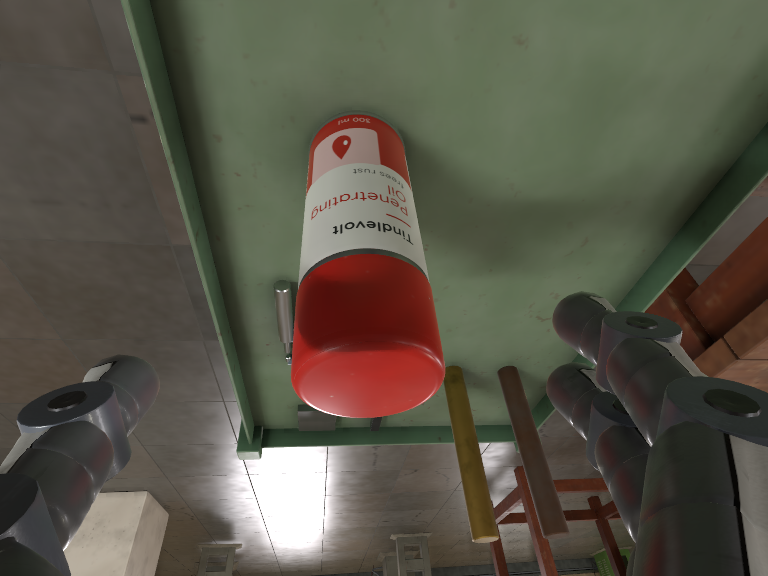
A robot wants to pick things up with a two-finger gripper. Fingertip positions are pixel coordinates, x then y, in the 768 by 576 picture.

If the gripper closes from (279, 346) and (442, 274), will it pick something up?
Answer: Yes

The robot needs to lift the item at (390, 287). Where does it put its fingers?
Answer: [[271, 329], [458, 319]]

